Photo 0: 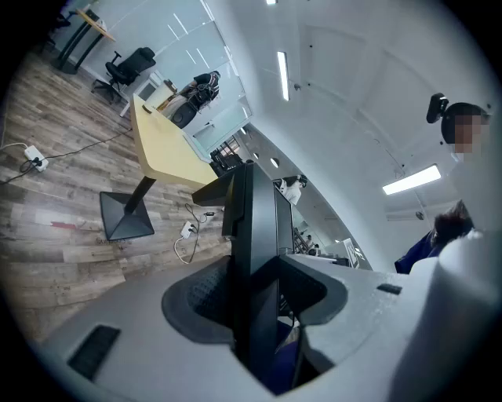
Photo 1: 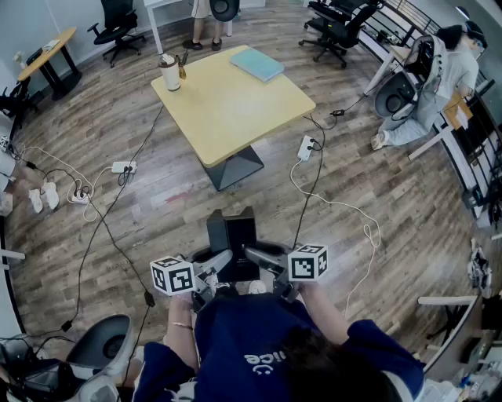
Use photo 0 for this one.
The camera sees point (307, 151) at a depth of 11 ft.
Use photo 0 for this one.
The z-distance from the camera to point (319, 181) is 11 ft.
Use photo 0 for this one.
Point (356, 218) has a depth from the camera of 9 ft.
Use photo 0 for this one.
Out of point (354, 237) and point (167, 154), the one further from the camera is point (354, 237).
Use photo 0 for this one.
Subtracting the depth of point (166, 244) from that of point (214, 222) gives 3 ft.
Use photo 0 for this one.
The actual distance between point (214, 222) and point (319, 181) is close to 10 ft.
